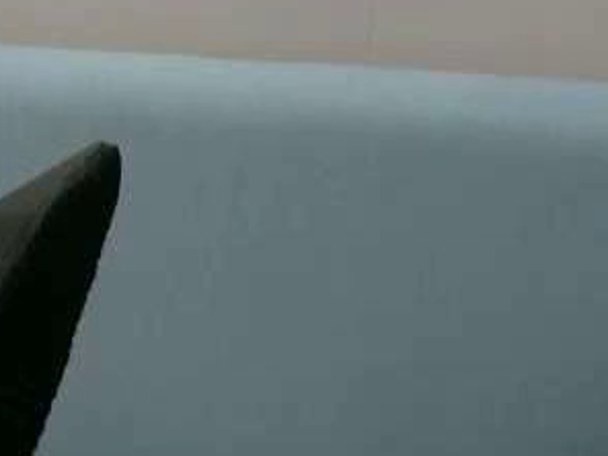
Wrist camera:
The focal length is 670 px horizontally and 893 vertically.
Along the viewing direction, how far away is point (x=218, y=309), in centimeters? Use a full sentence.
The depth of point (x=218, y=309) is 36.0 centimeters.
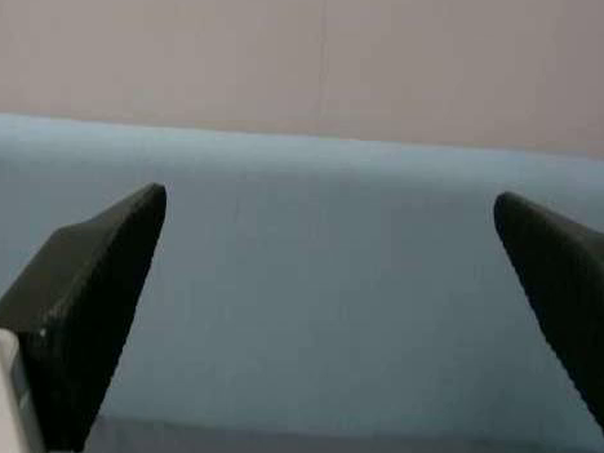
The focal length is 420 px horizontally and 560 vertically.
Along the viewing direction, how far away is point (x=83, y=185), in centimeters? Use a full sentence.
The depth of point (x=83, y=185) is 34.4 centimeters.
